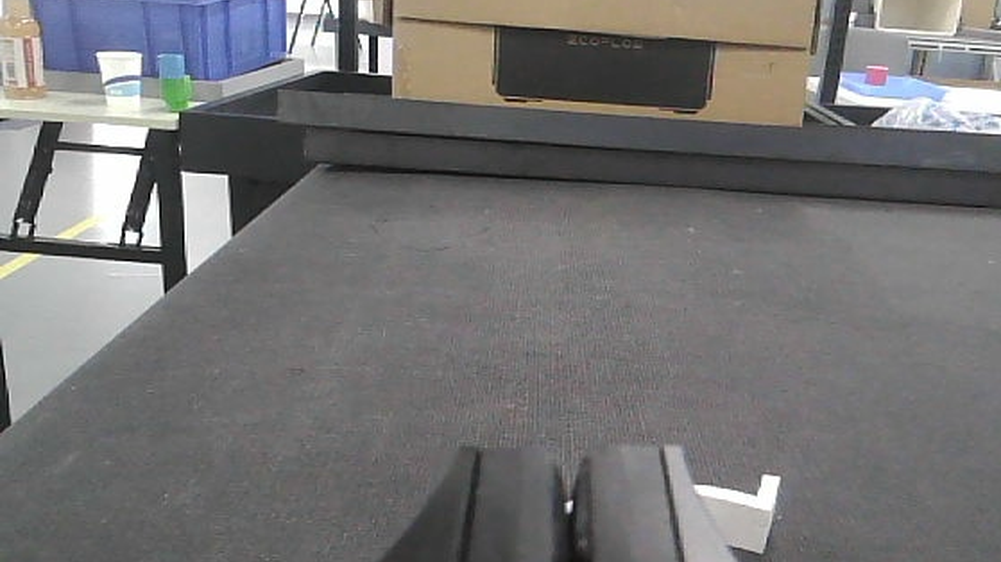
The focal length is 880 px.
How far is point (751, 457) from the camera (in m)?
0.453
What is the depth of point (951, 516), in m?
0.416
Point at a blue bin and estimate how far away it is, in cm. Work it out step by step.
Pixel: (160, 17)
Opposite edges: (35, 17), (285, 31)
Span in pixels = √((285 - 35)² + (31 - 17)²) = 250 px
True span ≈ 45.7 cm
Depth = focal length · true span / span in pixels = 880 · 45.7 / 250 = 160.9 cm
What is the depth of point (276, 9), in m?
1.789
